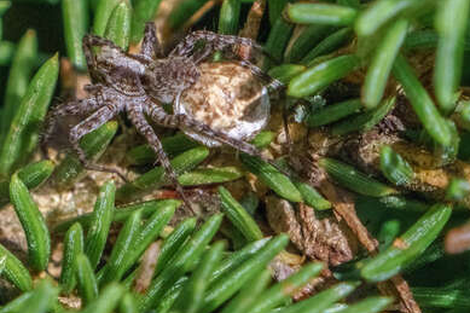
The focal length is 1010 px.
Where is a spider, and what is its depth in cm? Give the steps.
Location: (149, 92)
Edge pixels: (47, 114), (279, 82)
Span in pixels = sqrt((279 - 47)^2 + (114 - 82)^2) = 234 px
Actual span: about 1.5 cm
Distance from the camera = focal length * actual span / span in pixels = 1010 * 1.5 / 234 = 6.5 cm
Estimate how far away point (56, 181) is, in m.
0.055
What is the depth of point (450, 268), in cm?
5.2
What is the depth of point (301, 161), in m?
0.051
